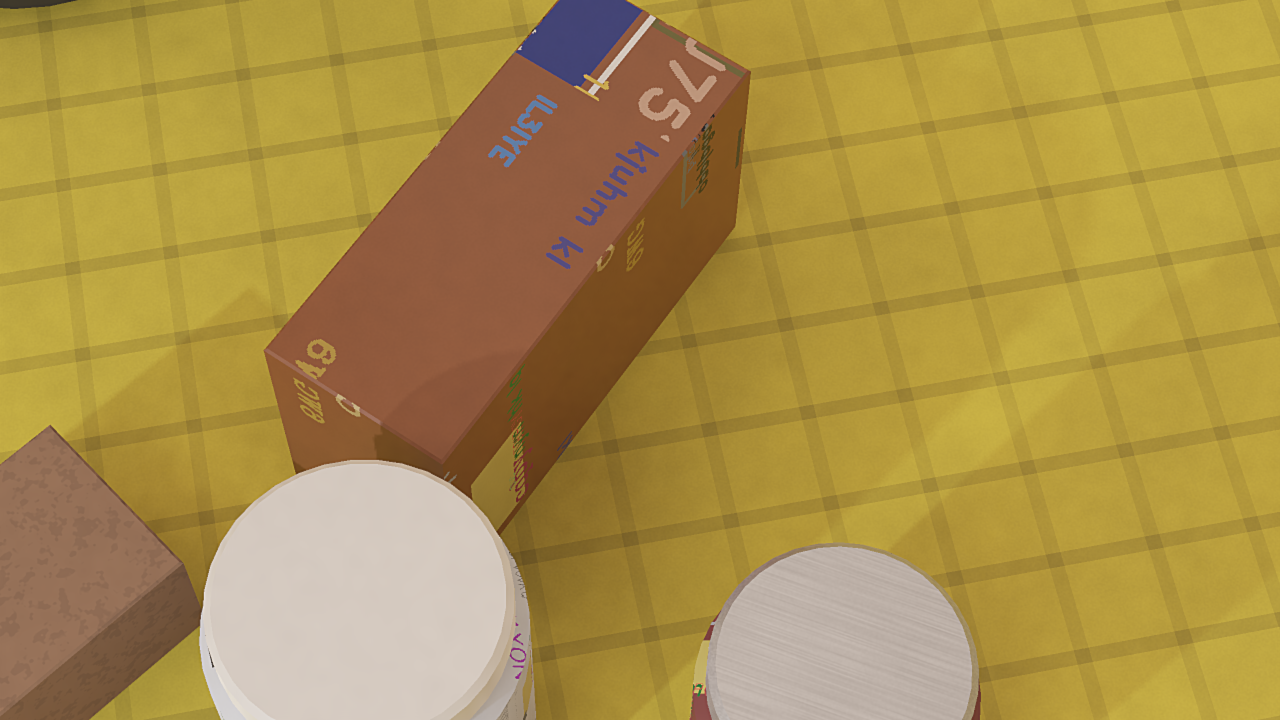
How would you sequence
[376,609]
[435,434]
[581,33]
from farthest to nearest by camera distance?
[581,33] → [435,434] → [376,609]

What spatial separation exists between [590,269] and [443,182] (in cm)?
5.0

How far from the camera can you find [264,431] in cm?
77.8

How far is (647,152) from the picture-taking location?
0.717 meters

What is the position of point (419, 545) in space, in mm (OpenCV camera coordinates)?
(-55, 46, 632)

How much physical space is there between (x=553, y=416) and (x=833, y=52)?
17.9cm

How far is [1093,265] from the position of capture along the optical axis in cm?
80.9

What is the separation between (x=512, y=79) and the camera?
72.7cm

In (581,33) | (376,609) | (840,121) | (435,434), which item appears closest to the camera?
(376,609)

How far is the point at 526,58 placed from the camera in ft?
2.397

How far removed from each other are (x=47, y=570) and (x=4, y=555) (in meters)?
0.013

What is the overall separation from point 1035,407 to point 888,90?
4.83 inches

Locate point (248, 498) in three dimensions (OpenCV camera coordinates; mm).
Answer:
(-119, 42, 768)

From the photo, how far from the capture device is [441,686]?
61.6 centimetres

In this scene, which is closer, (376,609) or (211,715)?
(376,609)

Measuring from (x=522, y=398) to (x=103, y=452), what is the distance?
0.149 m

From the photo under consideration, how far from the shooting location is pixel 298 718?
2.007 ft

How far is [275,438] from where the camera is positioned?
2.549ft

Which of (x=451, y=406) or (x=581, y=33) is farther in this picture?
(x=581, y=33)

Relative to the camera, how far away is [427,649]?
0.620 meters

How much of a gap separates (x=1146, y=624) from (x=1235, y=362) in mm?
95

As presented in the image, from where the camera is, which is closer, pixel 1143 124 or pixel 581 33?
pixel 581 33

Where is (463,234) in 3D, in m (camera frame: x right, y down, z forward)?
(-0.049, -0.035, 0.704)
